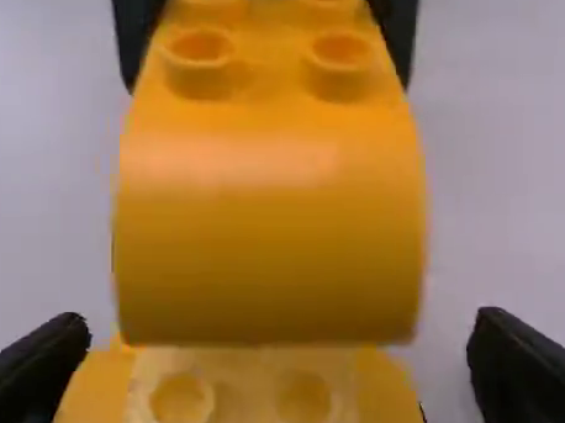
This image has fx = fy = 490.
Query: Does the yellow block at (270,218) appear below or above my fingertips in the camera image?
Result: above
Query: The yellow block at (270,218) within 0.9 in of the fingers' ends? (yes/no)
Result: no
